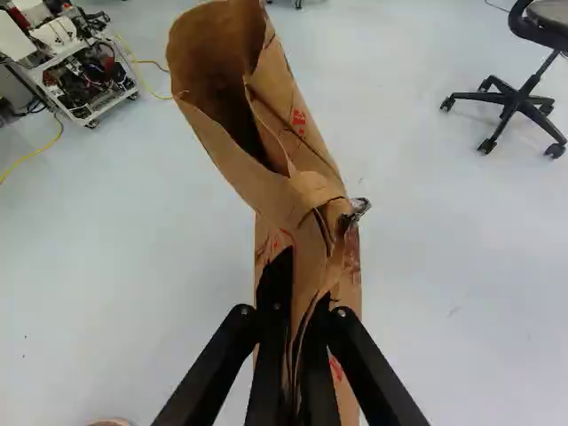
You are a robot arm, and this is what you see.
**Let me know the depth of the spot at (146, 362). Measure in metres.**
0.74

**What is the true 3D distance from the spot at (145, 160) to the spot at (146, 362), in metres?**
1.04

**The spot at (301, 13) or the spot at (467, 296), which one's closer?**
spot at (467, 296)

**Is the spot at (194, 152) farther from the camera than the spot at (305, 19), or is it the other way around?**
spot at (305, 19)

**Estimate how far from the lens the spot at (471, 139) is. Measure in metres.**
1.20

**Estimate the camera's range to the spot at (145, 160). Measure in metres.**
1.22

